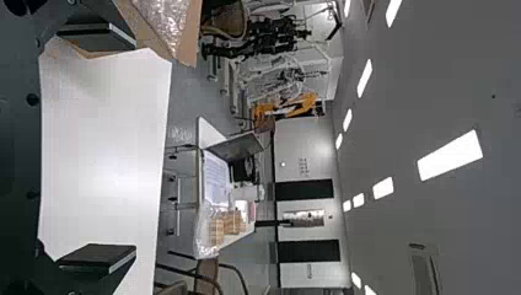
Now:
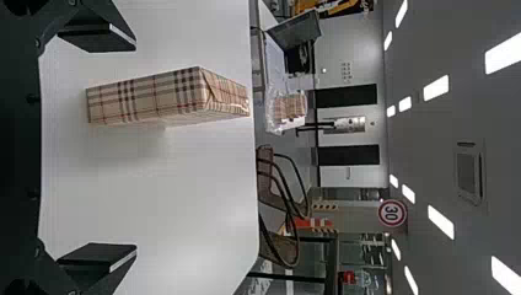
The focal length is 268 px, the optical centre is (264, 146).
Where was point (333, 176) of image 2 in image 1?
[294, 274]
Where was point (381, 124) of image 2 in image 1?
[339, 218]
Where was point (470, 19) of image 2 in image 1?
[401, 132]
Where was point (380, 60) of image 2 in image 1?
[333, 157]
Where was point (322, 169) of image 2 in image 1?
[282, 266]
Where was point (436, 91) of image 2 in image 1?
[384, 191]
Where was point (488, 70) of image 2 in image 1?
[422, 177]
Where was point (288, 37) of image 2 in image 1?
[230, 153]
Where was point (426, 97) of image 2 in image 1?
[376, 196]
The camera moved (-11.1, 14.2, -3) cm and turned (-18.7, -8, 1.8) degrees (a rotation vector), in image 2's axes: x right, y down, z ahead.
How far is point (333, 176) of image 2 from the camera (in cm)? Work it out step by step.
Same point in image 1: (294, 274)
Lens distortion: small
Without the rotation = (294, 274) rotated by (18.7, 8, -1.8) degrees = (331, 178)
Shift in x = 331 - 333 = -2 px, too small to triangulate
Estimated depth ~ 1090.8 cm
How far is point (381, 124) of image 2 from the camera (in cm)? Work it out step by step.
Same point in image 1: (339, 218)
Lens distortion: small
Without the rotation = (339, 218) rotated by (18.7, 8, -1.8) degrees = (379, 127)
Shift in y = 127 - 124 = 3 px, too small to triangulate
Estimated depth ~ 1020.7 cm
